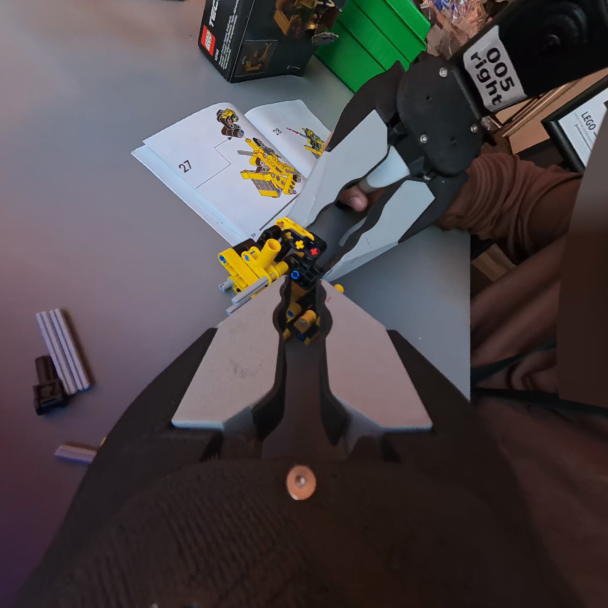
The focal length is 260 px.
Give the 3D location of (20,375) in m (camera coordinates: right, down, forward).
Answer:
(-0.117, 0.029, 0.105)

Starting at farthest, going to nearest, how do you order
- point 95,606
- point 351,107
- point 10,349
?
point 351,107 → point 10,349 → point 95,606

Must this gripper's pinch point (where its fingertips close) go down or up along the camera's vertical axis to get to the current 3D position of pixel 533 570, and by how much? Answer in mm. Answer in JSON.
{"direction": "down", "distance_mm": 59}

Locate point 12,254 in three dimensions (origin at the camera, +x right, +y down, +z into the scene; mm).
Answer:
(-136, -23, 119)

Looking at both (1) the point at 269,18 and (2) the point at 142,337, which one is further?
(1) the point at 269,18

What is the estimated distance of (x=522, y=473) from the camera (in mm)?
216

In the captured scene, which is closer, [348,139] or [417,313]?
[348,139]

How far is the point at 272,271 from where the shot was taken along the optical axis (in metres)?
0.145

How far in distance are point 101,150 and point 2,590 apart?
0.682 ft

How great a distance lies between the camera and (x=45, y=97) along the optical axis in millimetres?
156

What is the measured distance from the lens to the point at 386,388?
7.3cm

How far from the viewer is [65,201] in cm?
13.9

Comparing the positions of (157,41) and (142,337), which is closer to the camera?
(142,337)

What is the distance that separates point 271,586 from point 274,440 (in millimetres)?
113

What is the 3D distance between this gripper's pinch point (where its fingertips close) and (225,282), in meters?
0.050

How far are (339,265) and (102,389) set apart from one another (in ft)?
0.453

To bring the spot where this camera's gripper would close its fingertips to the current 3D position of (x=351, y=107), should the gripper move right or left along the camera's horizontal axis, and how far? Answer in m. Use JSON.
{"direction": "right", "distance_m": 0.028}

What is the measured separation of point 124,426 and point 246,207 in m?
0.169

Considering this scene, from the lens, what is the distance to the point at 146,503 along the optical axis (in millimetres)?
47

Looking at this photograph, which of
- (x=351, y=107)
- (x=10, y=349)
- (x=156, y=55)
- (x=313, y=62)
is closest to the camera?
(x=10, y=349)

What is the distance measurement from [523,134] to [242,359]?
5.580m

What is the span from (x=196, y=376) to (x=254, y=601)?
51 mm

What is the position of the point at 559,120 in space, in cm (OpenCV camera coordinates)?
(61.8, -44.3, 61.7)

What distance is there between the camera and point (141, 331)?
133 millimetres

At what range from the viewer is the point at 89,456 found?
10.3 cm

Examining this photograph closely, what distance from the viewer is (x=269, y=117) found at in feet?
0.839

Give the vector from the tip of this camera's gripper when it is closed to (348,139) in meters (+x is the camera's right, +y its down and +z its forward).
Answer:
(0.027, -0.084, 0.001)
